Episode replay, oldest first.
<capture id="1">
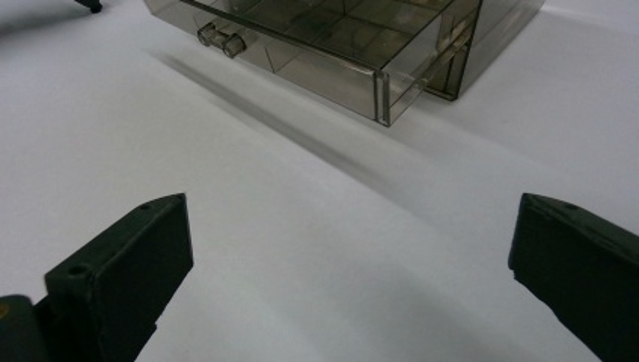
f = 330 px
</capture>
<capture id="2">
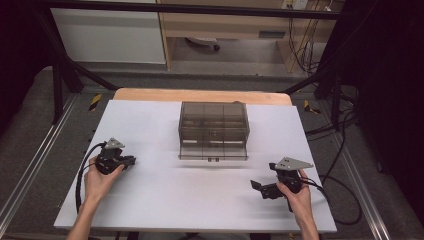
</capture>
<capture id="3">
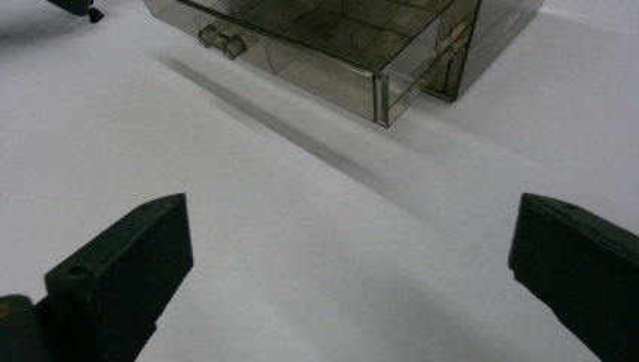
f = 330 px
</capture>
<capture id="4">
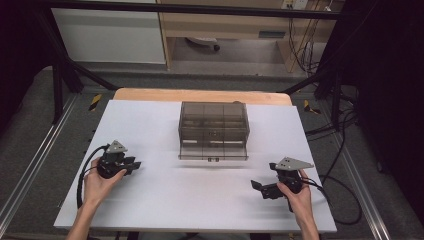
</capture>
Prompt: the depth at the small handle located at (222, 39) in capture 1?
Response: 18.9 cm.

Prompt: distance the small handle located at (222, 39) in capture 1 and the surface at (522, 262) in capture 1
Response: 18.3 cm.

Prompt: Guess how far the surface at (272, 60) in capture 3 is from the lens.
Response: 17.9 cm.

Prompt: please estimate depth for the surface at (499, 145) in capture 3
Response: 17.9 cm.

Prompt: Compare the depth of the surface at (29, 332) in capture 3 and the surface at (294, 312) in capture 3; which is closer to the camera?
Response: The surface at (29, 332) in capture 3.

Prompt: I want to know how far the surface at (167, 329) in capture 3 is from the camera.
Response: 13.9 cm.

